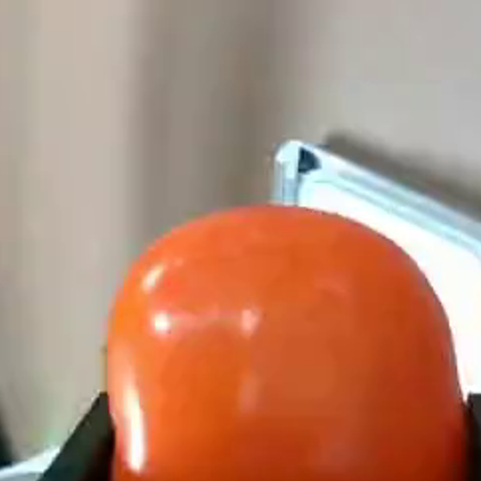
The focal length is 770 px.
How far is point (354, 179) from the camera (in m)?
0.36
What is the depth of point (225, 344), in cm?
12.0
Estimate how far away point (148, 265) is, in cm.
13.6
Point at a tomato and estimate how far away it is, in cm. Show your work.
Position in the image: (287, 392)
Opposite edges: (114, 416), (462, 409)
Span in the image = sqrt((462 - 114)^2 + (416 - 409)^2) = 348 px
Real span: about 5.8 cm
Distance = focal length * real span / span in the image = 770 * 5.8 / 348 = 12.8 cm
